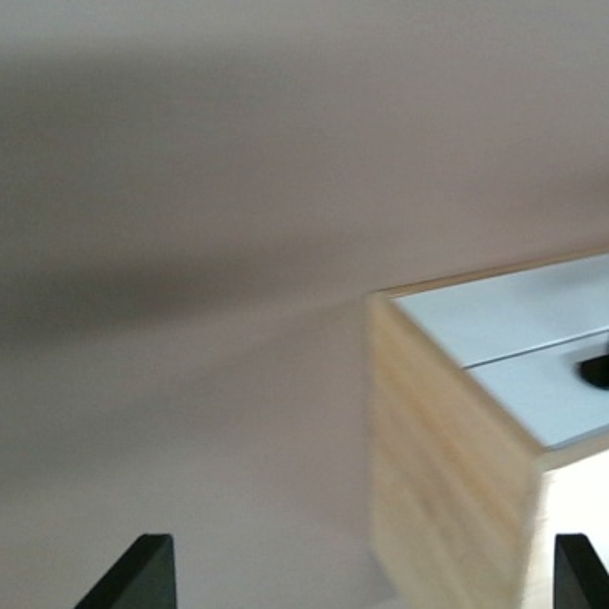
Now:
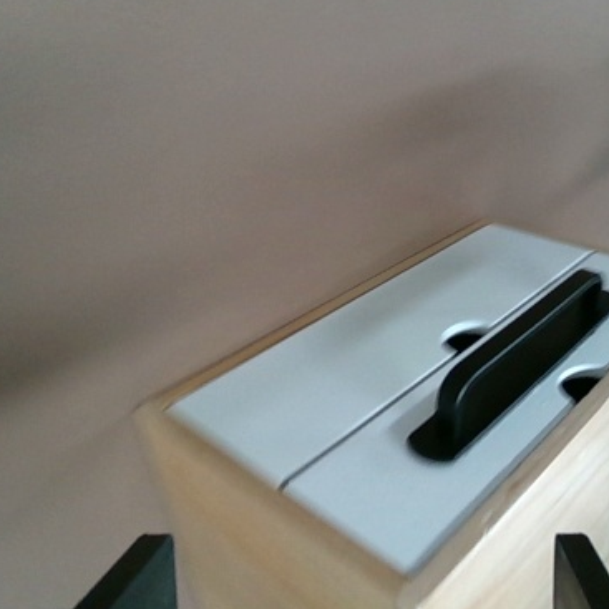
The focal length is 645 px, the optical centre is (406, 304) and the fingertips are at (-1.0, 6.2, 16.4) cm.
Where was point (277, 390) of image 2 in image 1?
[479, 309]
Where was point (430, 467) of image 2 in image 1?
[589, 388]
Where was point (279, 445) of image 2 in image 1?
[470, 343]
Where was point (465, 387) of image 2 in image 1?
out of view
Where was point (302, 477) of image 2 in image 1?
[483, 367]
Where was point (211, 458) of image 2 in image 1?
[418, 338]
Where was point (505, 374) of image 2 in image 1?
out of view
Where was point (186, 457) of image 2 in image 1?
[399, 333]
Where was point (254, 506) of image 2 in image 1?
[441, 376]
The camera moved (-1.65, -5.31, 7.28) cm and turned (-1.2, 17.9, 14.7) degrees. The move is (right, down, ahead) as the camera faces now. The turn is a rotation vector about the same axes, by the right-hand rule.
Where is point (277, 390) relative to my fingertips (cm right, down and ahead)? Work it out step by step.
In image 1: (479, 309)
Lens distortion: small
Corrected for the turn = (479, 309) rotated by (1.2, -17.9, -14.7) degrees = (275, 303)
Shift in y = 303 - 390 = -87 px
Pixels from centre = 303 - 304 = -1 px
Depth = (focal length * move down - pixels from centre * move ahead) / shift = (645 * (-5.31) - (-1) * 7.28) / (-87) = (-3424.95 - (-7.28)) / (-87) = -3417.67 / (-87) = 39.3 cm
Right of the camera = (x - centre x) * depth / focal length = (277 - 406) * 39.3 / 645 = -7.9 cm
Down from the camera = (y - centre y) * depth / focal length = (390 - 304) * 39.3 / 645 = 5.2 cm
From the fingertips = (right, down, depth) - fingertips = (-7.9, 5.2, 39.3) - (-1.0, 6.2, 16.4) = (-6.9, -1.0, 22.9) cm
Would the fingertips close on that exact spot? no
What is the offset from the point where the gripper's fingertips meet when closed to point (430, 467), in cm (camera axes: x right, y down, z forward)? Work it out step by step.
In image 1: (589, 388)
Lens distortion: small
Corrected for the turn = (589, 388) rotated by (1.2, -17.9, -14.7) degrees = (398, 349)
Shift in y = 349 - 467 = -118 px
Pixels from centre = 349 - 304 = 45 px
Depth = (focal length * move down - pixels from centre * move ahead) / shift = (645 * (-5.31) - 45 * 7.28) / (-118) = (-3424.95 - 327.6) / (-118) = -3752.55 / (-118) = 31.8 cm
Right of the camera = (x - centre x) * depth / focal length = (430 - 406) * 31.8 / 645 = 1.2 cm
Down from the camera = (y - centre y) * depth / focal length = (467 - 304) * 31.8 / 645 = 8.0 cm
From the fingertips = (right, down, depth) - fingertips = (1.2, 8.0, 31.8) - (-1.0, 6.2, 16.4) = (2.2, 1.8, 15.4) cm
Would the fingertips close on that exact spot? no
